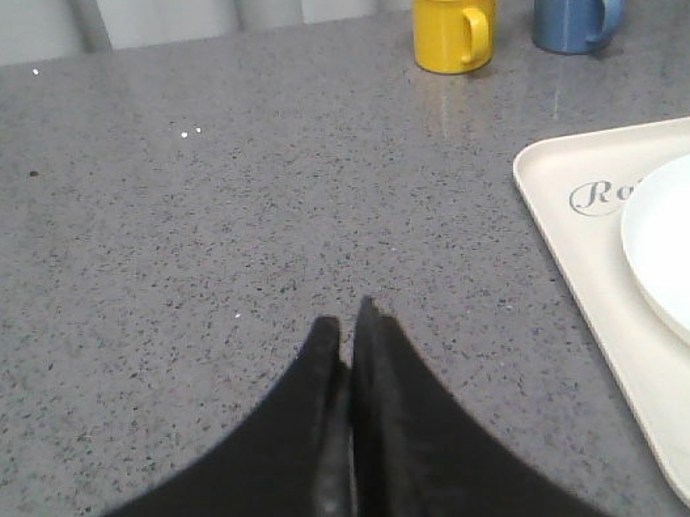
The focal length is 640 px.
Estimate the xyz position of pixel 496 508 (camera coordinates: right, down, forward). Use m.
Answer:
(0.014, 0.023, 0.062)

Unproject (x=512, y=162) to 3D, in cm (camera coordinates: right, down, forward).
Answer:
(11.4, -6.5, 43.1)

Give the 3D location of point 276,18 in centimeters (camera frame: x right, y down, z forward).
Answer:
(-7.0, -24.7, 65.1)

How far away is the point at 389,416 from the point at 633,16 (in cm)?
61.0

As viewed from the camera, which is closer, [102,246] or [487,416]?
[487,416]

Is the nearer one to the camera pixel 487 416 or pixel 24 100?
pixel 487 416

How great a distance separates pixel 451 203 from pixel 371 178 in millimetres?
62

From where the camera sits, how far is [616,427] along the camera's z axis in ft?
0.925

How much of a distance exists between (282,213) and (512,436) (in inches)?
8.10

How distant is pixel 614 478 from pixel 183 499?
0.247 m

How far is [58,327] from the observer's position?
0.367 metres

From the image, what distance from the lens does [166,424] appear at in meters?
0.311

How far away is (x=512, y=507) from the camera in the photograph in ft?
0.203

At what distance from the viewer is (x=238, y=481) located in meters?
0.066

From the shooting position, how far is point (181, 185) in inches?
17.97

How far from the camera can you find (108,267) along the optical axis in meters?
0.399

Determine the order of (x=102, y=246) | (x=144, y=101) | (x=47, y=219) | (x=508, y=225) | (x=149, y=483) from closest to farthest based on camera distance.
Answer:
(x=149, y=483), (x=508, y=225), (x=102, y=246), (x=47, y=219), (x=144, y=101)

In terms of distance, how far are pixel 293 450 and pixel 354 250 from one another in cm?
31.3

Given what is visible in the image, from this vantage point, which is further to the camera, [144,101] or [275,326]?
[144,101]

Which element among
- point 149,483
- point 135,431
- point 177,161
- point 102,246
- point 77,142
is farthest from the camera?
point 77,142

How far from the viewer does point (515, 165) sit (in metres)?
0.403

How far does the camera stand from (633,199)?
14.00 inches

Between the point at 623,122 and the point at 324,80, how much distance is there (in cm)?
24.7
